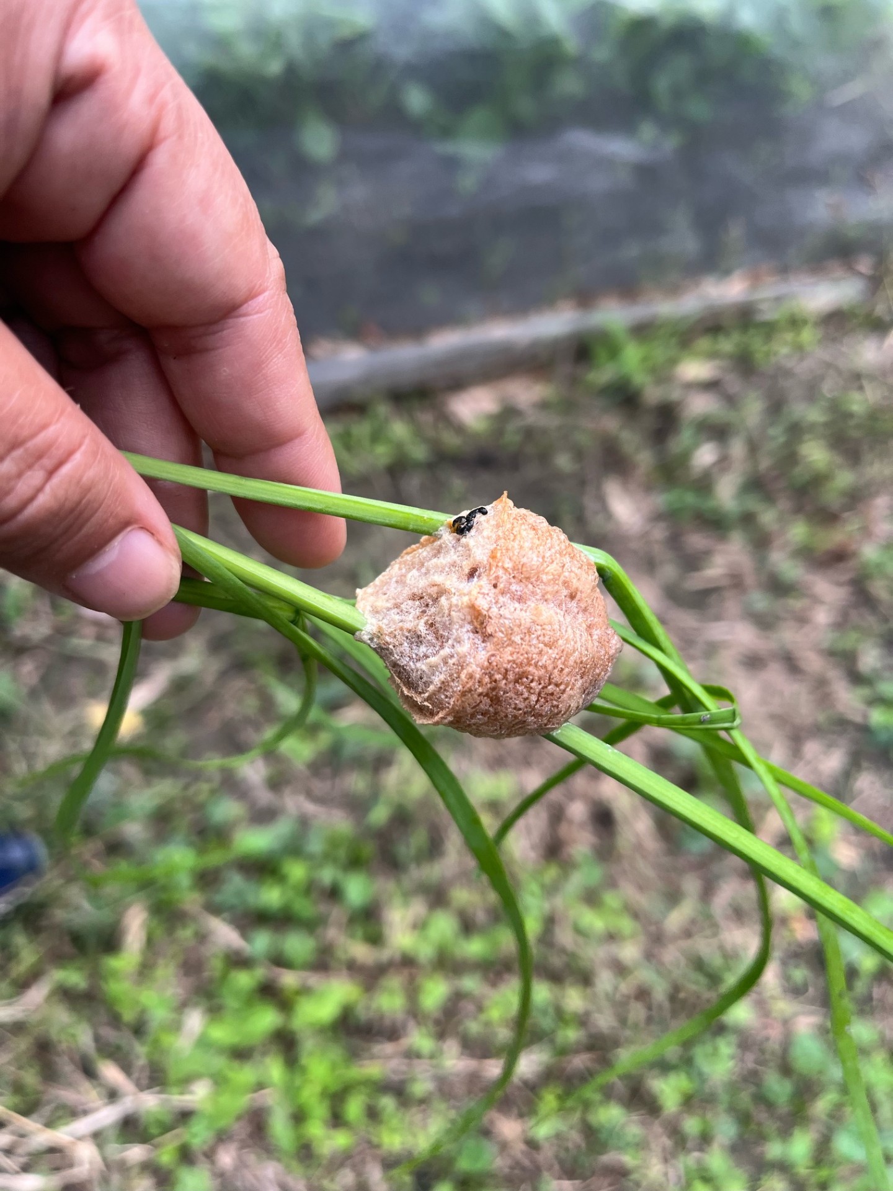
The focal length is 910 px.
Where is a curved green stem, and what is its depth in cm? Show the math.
Position in the image: (442, 789)
Opposite edges: (175, 526), (523, 1041)
Size in pixels = √((523 - 175)² + (1041 - 526)²) = 622 px
True size ≈ 7.7 cm
Depth = focal length × true size / size in pixels = 910 × 7.7 / 622 = 11.3 cm
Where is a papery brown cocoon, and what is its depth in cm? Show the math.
Position in the image: (492, 624)
Opposite edges: (356, 603), (621, 646)
Size in pixels = √((621 - 356)² + (646 - 603)²) = 268 px
True size ≈ 3.0 cm
Depth = focal length × true size / size in pixels = 910 × 3.0 / 268 = 10.2 cm
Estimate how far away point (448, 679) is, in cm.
10.1
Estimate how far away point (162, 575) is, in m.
0.111
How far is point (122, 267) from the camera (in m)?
0.134
